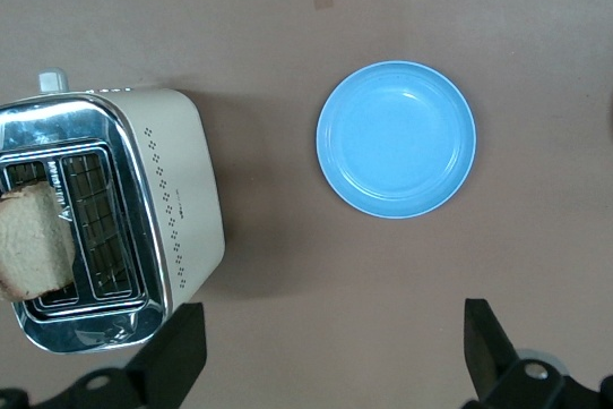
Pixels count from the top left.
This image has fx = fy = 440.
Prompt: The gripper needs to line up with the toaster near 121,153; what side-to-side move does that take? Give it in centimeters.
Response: 20.9cm left

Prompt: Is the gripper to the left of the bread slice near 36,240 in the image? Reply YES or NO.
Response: NO

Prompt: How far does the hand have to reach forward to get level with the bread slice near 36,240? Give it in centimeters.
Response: 22.4cm

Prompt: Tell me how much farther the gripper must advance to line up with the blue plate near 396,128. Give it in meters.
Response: 0.399m

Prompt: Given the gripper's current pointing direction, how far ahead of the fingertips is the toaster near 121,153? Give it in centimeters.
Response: 23.0cm

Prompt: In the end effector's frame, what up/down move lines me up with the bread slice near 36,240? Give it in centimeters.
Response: 4.5cm down

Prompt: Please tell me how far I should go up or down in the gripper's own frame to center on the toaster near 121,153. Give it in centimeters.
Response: 3.4cm up

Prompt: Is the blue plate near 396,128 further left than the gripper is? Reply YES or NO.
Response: NO

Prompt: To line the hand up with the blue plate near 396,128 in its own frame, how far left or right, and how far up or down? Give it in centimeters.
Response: 4.9cm right; 4.7cm up

